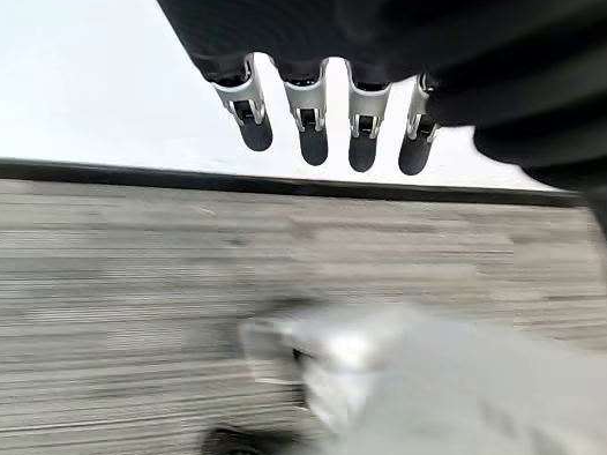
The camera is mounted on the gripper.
> Distance, point 260,338 to point 195,221? Answer in centimeters.
21.4
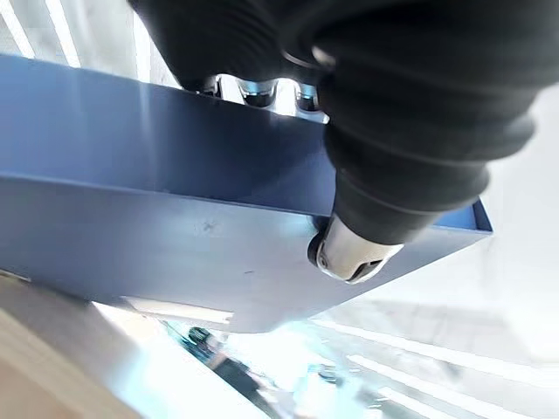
> Distance, point 355,244 to point 86,350? Answer in centimeters.
18.4
